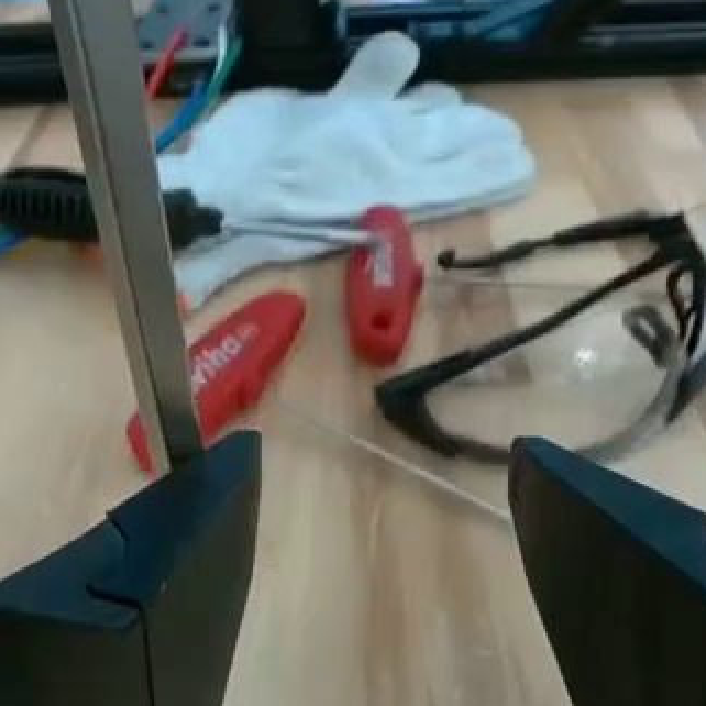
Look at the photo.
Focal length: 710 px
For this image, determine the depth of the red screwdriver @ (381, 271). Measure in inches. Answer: Around 9.7 in.
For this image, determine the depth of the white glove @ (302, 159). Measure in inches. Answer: Around 11.6 in.
